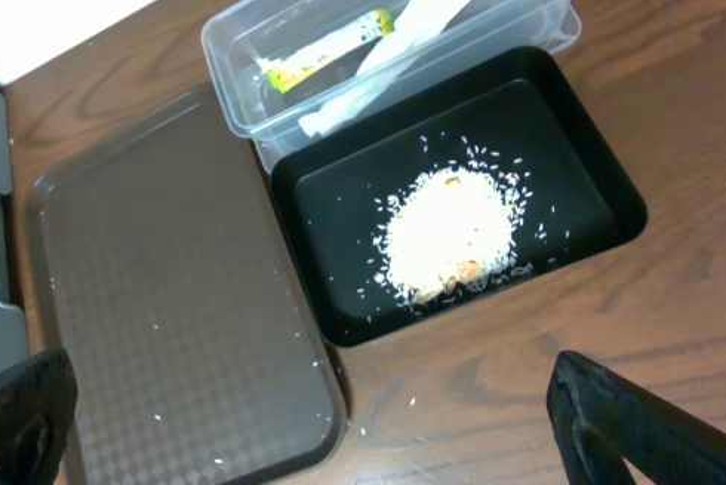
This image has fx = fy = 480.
If the brown tray seen at 177,315 were pushed a little toward the left edge of the frame, would it get farther from the centre?
[A] yes
[B] no
A
Is the right half of the image free of the part of the black tray seen at 508,106?
[A] no
[B] yes
A
